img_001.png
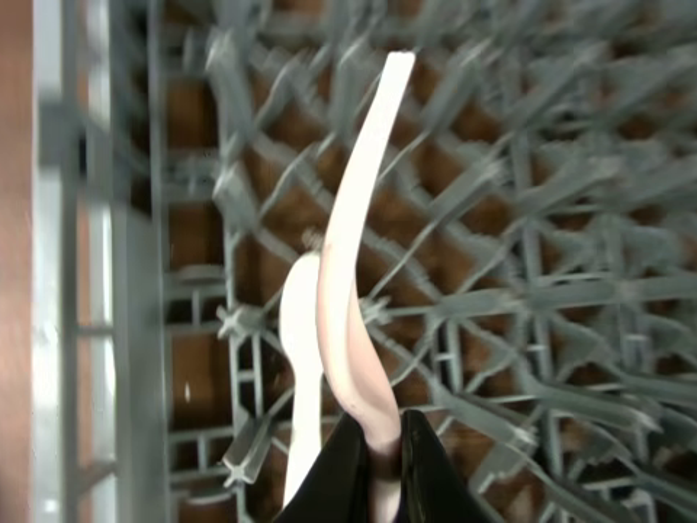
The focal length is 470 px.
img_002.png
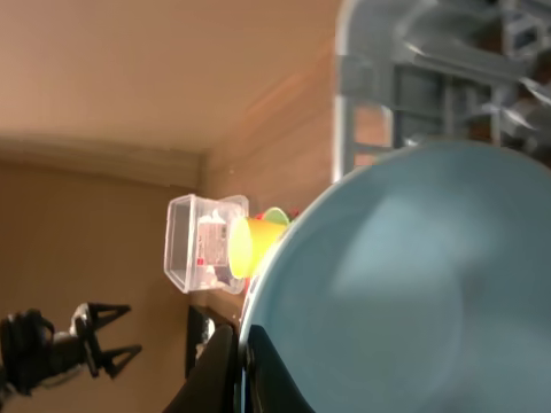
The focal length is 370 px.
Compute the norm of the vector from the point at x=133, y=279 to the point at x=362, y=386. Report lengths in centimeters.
105.9cm
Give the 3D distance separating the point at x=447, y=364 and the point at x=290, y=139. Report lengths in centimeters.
43.9cm
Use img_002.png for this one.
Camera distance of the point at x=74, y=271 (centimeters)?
101.9cm
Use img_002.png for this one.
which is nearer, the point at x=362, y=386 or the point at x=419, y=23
the point at x=362, y=386
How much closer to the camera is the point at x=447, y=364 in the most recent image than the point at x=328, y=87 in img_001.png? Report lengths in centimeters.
14.0cm
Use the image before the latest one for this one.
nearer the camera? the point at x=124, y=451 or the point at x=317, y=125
the point at x=124, y=451
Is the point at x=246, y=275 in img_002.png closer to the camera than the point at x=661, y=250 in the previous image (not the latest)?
no
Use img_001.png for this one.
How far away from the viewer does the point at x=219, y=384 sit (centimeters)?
25.3cm
